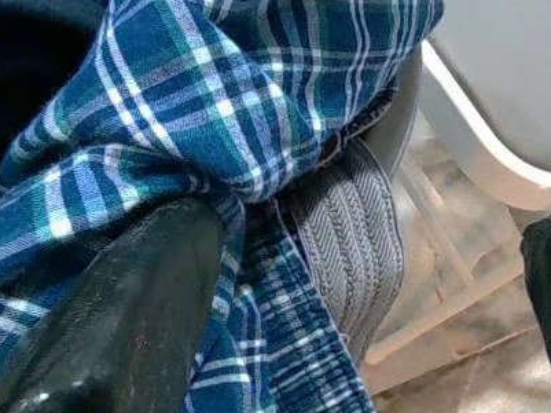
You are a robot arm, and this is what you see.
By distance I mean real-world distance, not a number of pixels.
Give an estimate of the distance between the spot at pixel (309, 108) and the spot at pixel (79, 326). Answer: 6.9 cm
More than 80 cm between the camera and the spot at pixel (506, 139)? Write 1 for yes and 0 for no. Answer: 0
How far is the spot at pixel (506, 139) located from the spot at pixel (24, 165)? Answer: 36.6 cm
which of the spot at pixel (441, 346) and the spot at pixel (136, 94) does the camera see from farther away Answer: the spot at pixel (441, 346)
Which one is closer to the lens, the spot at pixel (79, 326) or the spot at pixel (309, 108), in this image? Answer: the spot at pixel (79, 326)
